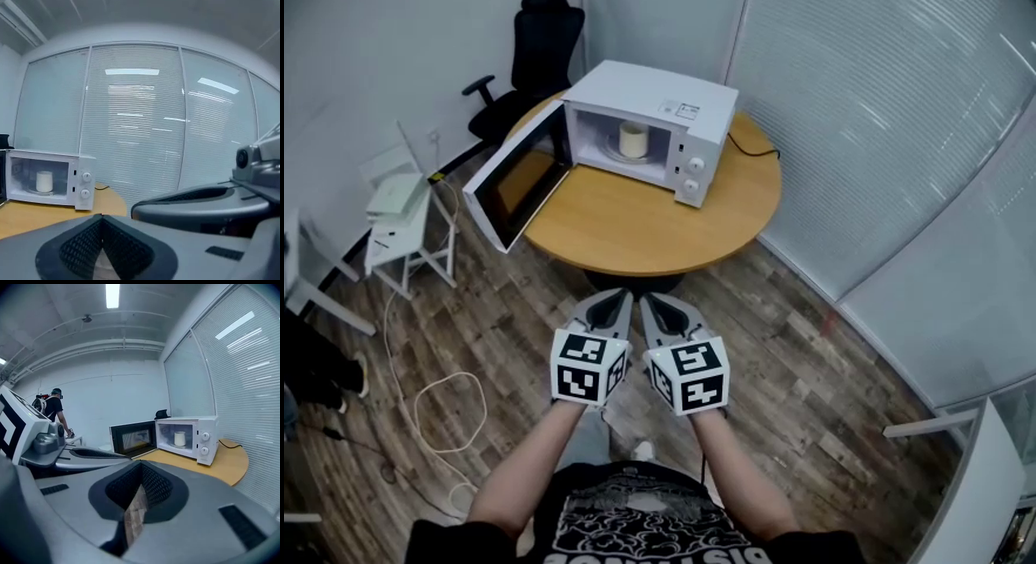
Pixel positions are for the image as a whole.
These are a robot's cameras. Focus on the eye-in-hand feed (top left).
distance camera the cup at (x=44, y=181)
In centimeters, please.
39.7cm.
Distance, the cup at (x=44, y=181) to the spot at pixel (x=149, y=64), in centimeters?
155.1cm.
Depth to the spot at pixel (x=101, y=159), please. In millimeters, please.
1161mm.
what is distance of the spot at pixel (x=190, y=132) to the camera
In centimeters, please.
125.8cm.
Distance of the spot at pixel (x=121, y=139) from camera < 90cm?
No.
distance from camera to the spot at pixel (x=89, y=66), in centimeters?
127.7cm.
